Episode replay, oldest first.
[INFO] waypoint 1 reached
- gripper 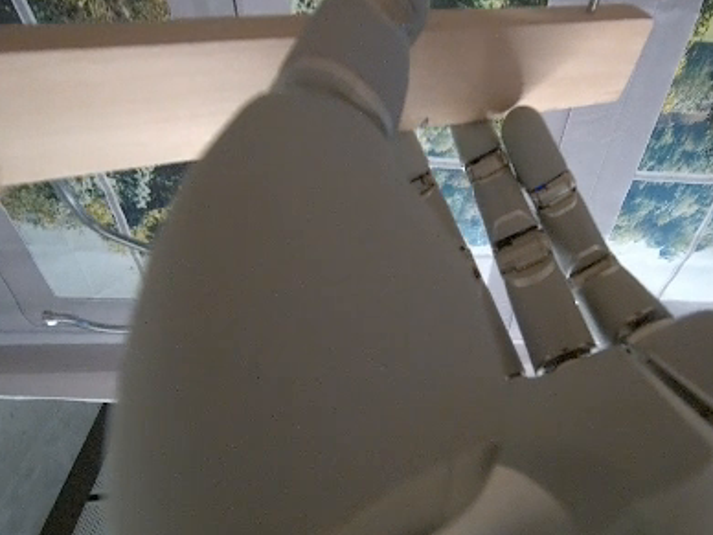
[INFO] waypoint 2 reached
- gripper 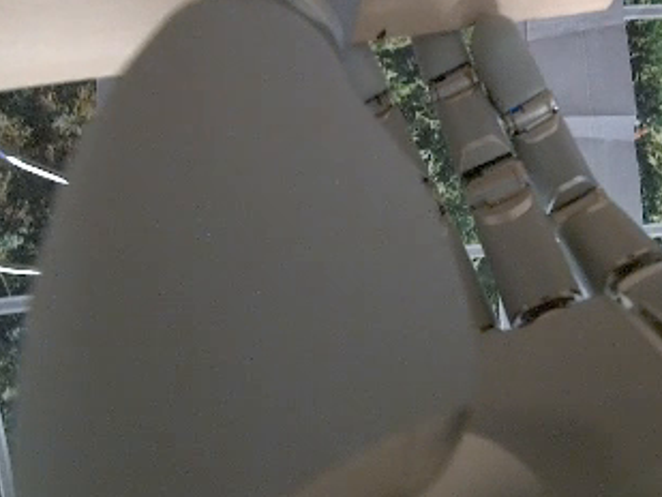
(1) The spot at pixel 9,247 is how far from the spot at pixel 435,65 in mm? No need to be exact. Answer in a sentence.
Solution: Measured point to point, the spot at pixel 435,65 and the spot at pixel 9,247 are 420 millimetres apart.
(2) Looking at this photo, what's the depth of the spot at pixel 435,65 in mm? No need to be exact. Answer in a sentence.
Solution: The range from the camera to the spot at pixel 435,65 is 143 millimetres.
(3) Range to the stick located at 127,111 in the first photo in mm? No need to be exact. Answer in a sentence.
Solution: The z-distance from the camera to the stick located at 127,111 in the first photo is 120 millimetres.
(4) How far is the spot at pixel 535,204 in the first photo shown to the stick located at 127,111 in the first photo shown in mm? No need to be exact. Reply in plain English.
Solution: Straight-line distance, the spot at pixel 535,204 in the first photo shown to the stick located at 127,111 in the first photo shown: 119 millimetres.
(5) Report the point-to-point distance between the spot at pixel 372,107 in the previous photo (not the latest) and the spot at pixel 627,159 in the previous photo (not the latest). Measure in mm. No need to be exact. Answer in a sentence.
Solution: The estimated distance from the spot at pixel 627,159 in the previous photo (not the latest) to the spot at pixel 372,107 in the previous photo (not the latest) is 491 millimetres.
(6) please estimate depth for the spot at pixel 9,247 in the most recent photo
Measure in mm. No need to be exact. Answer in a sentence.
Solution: From the look of it, the spot at pixel 9,247 in the most recent photo is 436 millimetres from the camera.
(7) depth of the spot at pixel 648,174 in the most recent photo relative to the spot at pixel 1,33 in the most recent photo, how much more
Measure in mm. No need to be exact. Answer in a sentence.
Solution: Taking the spot at pixel 1,33 in the most recent photo as the reference, the spot at pixel 648,174 in the most recent photo is farther away by 318 millimetres.
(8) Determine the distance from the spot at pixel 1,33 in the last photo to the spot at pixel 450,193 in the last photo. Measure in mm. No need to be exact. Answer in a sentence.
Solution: The direct distance between the spot at pixel 1,33 in the last photo and the spot at pixel 450,193 in the last photo works out to 367 millimetres.
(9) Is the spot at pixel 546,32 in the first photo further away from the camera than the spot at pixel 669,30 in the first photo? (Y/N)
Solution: N.
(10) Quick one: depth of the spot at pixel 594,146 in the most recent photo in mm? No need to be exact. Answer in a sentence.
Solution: The spot at pixel 594,146 in the most recent photo is at a depth of 432 millimetres.
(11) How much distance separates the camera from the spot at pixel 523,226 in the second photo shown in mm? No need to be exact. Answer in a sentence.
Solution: Looking through the camera, the spot at pixel 523,226 in the second photo shown is about 116 millimetres away.
